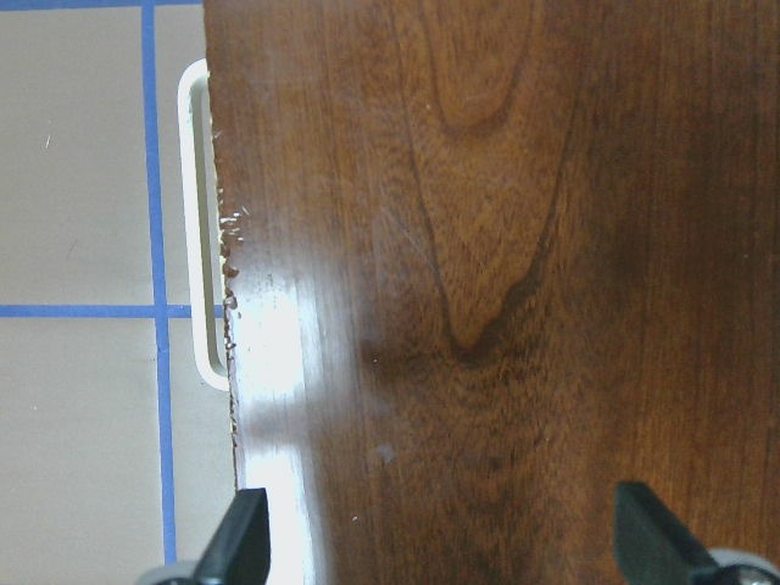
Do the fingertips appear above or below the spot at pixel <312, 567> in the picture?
above
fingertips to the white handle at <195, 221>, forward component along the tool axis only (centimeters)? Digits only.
13.5
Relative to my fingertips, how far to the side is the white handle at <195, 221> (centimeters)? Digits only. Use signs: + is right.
-11.3
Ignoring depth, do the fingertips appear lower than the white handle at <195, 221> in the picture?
yes
